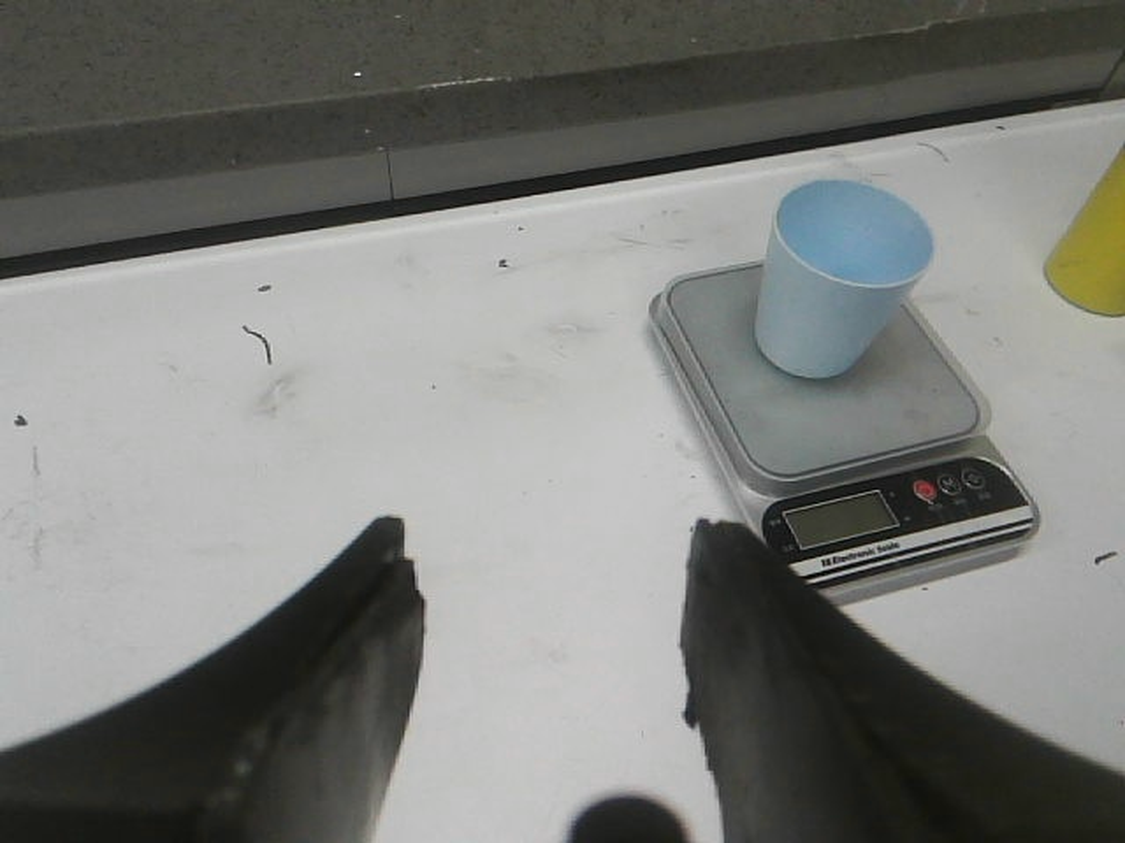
Horizontally in the camera view, the space between the cup and the yellow bottle @ (1083, 267) lies on which side of the yellow bottle @ (1083, 267), left or right? left
If the cup were pushed straight away from the yellow bottle @ (1083, 267), which way would it move from the camera's view, left or right? left
